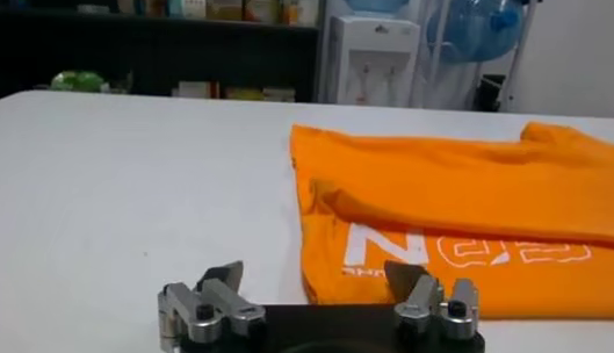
From where the picture was taken, the T-shirt at 471,207 is about 0.35 metres away.
The Euclidean distance from the T-shirt at 471,207 to the surface at 579,42 measures 2.06 metres.
Of the surface at 224,11 and the surface at 305,85, the one with the larger depth is the surface at 305,85.
Going straight from the surface at 178,260 to the surface at 50,122 covers 0.36 metres.
For the surface at 506,29 versus the surface at 50,122, the deeper object is the surface at 506,29.
